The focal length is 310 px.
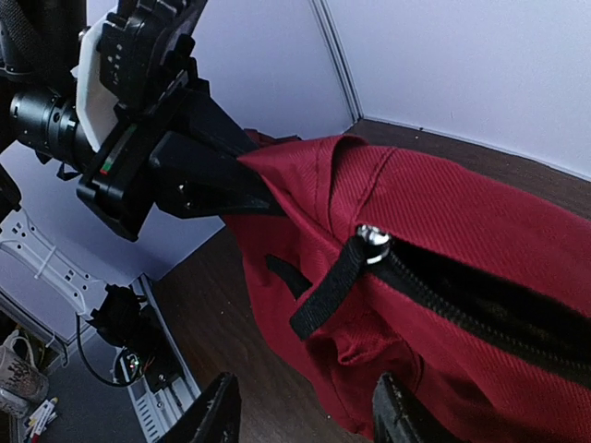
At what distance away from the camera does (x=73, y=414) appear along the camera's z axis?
42.1cm

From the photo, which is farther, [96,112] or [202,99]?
[202,99]

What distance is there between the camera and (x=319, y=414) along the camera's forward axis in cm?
33.4

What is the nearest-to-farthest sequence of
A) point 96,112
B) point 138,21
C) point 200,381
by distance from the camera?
point 138,21 → point 96,112 → point 200,381

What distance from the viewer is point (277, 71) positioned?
699 mm

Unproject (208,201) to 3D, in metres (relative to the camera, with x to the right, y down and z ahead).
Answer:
(-0.050, -0.010, 0.165)

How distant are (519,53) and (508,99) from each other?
0.337ft

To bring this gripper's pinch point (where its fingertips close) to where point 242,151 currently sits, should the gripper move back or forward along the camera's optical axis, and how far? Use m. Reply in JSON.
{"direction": "forward", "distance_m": 0.058}

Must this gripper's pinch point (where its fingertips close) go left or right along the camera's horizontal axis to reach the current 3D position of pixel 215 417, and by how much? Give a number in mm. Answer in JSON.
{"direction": "left", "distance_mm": 23}

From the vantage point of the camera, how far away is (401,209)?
0.081 m

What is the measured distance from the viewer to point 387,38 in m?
0.624

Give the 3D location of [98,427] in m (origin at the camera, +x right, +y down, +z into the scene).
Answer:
(-0.361, 0.373, 0.392)

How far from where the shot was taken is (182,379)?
43.2 cm

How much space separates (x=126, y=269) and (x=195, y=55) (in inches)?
19.74

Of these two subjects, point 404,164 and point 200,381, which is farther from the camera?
point 200,381

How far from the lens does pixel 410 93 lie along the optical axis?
2.261ft

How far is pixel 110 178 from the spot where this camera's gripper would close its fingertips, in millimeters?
116

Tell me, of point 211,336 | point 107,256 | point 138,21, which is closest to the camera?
point 138,21

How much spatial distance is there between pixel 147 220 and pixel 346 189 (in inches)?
25.62

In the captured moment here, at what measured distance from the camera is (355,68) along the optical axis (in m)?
0.771

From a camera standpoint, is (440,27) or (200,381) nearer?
(200,381)

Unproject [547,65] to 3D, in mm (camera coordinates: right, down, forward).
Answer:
(433, -271, 382)

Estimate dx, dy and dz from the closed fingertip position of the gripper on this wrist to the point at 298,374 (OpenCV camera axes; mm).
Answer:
(-4, 153, 294)

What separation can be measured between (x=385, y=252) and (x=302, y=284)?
7.0 cm

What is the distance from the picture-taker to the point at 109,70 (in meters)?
0.087

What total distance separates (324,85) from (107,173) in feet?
2.539

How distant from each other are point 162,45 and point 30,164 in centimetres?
60.4
